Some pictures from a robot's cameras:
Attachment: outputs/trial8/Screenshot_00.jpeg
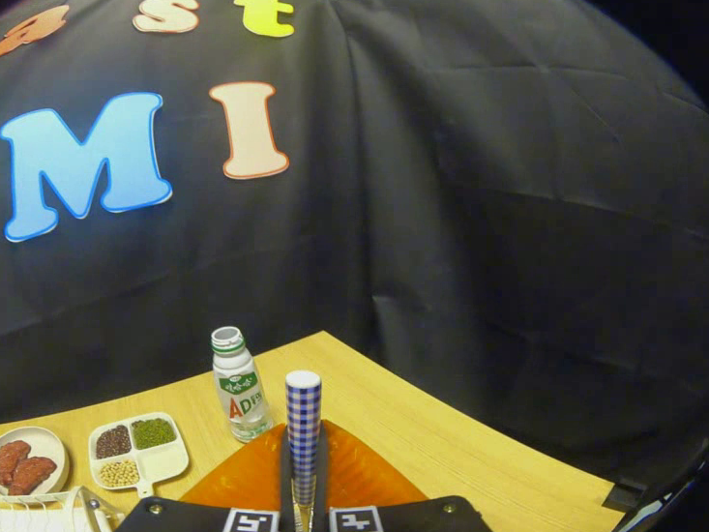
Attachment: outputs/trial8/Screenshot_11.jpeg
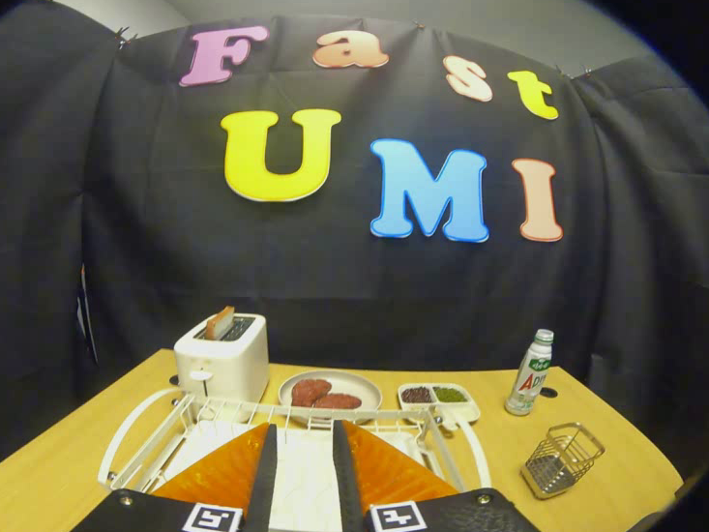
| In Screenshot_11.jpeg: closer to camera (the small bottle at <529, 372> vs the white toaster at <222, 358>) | the white toaster |
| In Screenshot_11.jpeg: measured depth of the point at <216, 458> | 0.09m |
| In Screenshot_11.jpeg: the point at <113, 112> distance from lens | 0.68m |
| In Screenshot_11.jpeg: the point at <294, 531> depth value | 0.21m |
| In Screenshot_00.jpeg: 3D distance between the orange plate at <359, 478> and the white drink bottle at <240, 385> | 0.29m |
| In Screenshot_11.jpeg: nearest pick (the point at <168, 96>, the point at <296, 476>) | the point at <296, 476> |
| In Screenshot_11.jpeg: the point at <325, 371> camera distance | 0.66m |
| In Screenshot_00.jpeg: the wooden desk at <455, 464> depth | 0.32m |
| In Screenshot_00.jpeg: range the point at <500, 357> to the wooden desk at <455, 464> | 0.49m |
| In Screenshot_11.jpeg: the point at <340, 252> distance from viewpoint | 0.82m |
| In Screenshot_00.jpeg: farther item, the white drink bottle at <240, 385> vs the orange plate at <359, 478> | the white drink bottle |
